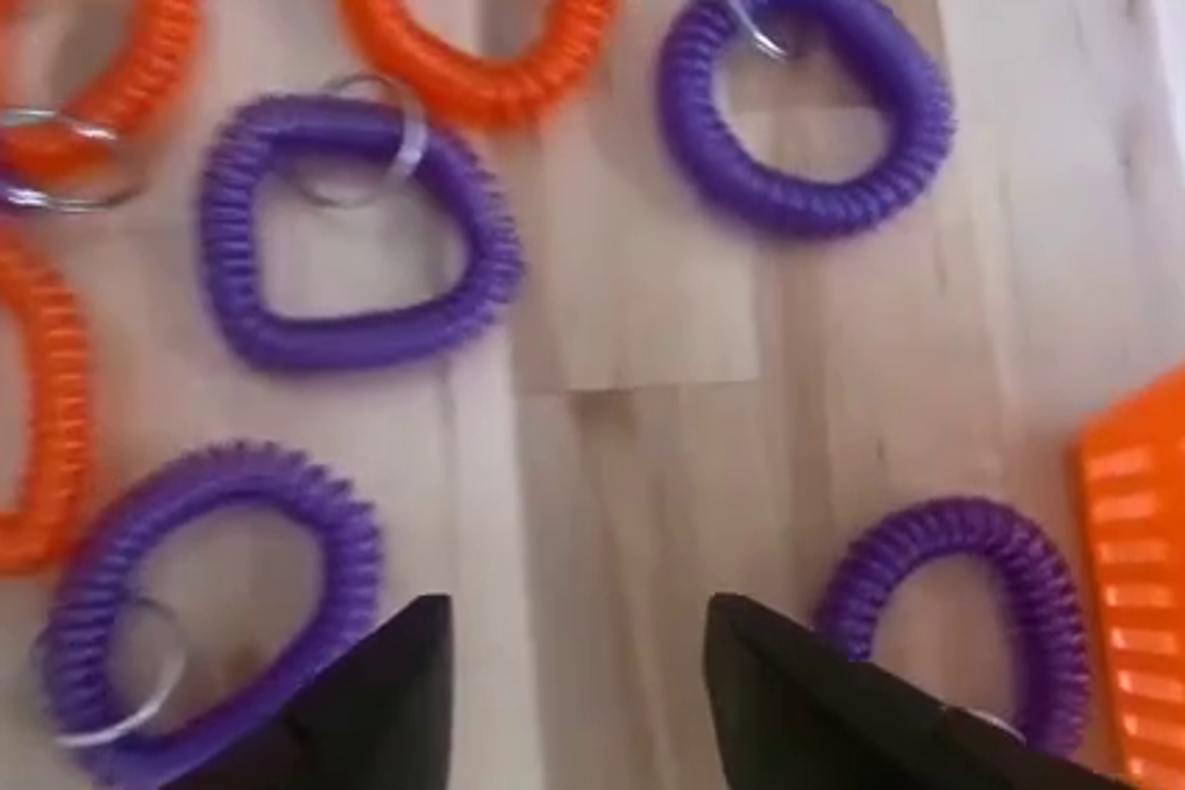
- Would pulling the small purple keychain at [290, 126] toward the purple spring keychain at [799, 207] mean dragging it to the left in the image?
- no
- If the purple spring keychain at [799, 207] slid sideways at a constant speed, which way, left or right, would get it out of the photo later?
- left
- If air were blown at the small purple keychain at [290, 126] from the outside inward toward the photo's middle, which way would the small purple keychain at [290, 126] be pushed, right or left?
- right
